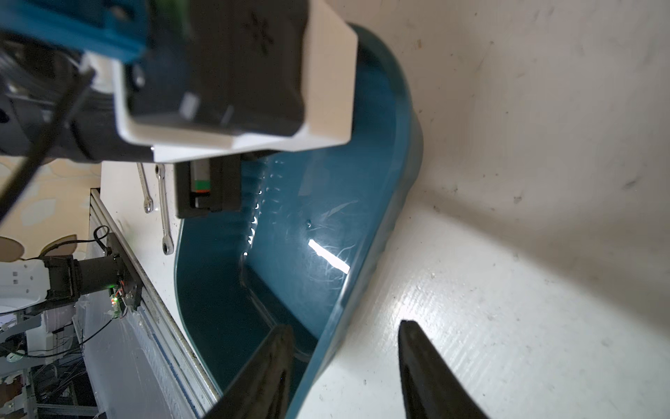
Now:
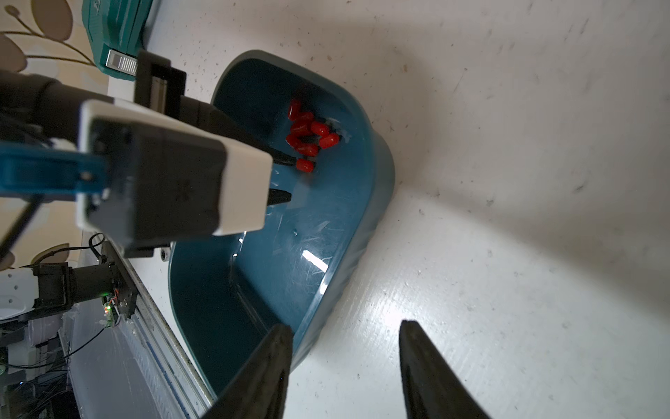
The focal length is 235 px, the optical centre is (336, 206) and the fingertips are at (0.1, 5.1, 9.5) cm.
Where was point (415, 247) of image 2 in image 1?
[428, 248]
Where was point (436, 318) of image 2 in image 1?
[451, 326]
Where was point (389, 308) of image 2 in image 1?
[399, 313]
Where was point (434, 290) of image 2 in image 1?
[449, 296]
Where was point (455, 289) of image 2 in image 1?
[474, 296]
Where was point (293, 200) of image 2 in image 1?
[303, 186]
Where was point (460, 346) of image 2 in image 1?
[478, 358]
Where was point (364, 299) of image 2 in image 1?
[374, 303]
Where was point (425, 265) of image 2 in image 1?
[440, 268]
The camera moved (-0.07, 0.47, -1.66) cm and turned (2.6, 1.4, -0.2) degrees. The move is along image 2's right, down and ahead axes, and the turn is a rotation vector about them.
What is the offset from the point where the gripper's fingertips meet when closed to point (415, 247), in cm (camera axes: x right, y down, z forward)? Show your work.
In image 1: (428, 248)
Lens distortion: small
Corrected for the turn = (428, 248) rotated by (-2.6, -1.4, 0.2) degrees = (422, 259)
Disparity in y = 259 − 247 = 12 px
Pixels from centre = 259 − 206 = 53 px
Depth = (focal length × move down − pixels from centre × move ahead) / disparity = (235 × 0.47 − 53 × (-1.66)) / 12 = (110.45 − (-87.98)) / 12 = 198.43 / 12 = 16.5 cm
Right of the camera ≈ 5.5 cm
Down from the camera ≈ 2.7 cm
From the fingertips = (right, down, depth) − fingertips = (5.5, 2.7, 16.5) − (0.1, 5.1, 9.5) = (5.4, -2.4, 7.0) cm
Between the fingers? no
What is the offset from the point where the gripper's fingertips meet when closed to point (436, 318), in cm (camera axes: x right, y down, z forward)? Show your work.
In image 1: (451, 326)
Lens distortion: small
Corrected for the turn = (451, 326) rotated by (-2.6, -1.4, 0.2) degrees = (446, 339)
Disparity in y = 339 − 318 = 21 px
Pixels from centre = 339 − 206 = 133 px
Depth = (focal length × move down − pixels from centre × move ahead) / disparity = (235 × 0.47 − 133 × (-1.66)) / 21 = (110.45 − (-220.78)) / 21 = 331.23 / 21 = 15.8 cm
Right of the camera ≈ 6.7 cm
Down from the camera ≈ 7.0 cm
From the fingertips = (right, down, depth) − fingertips = (6.7, 7.0, 15.8) − (0.1, 5.1, 9.5) = (6.6, 1.9, 6.3) cm
Between the fingers? no
